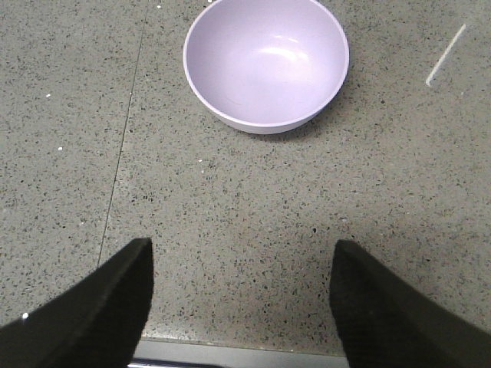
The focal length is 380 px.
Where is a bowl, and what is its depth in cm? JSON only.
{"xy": [266, 61], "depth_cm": 36.0}
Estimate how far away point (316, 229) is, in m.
0.318
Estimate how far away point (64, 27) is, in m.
0.397
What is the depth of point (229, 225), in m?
0.320
